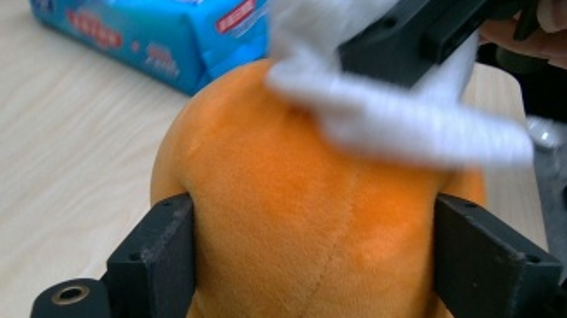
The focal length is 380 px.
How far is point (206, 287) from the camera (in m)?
0.087
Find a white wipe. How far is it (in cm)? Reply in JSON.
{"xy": [393, 123], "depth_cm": 8.7}
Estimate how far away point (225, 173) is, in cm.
8.3
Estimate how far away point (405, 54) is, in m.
0.083
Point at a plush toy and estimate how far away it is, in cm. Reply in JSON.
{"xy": [318, 317], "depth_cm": 8.9}
